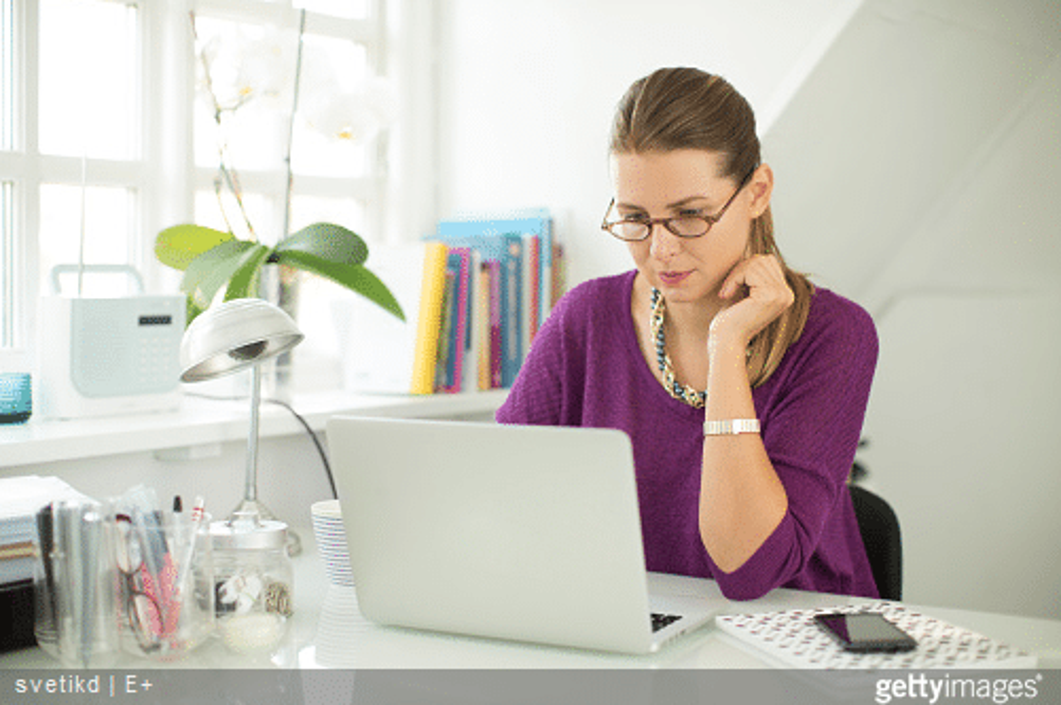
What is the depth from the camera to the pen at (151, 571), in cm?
121.1
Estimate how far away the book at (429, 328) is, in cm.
234.6
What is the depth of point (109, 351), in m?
1.915
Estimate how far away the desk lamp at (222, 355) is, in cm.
133.2
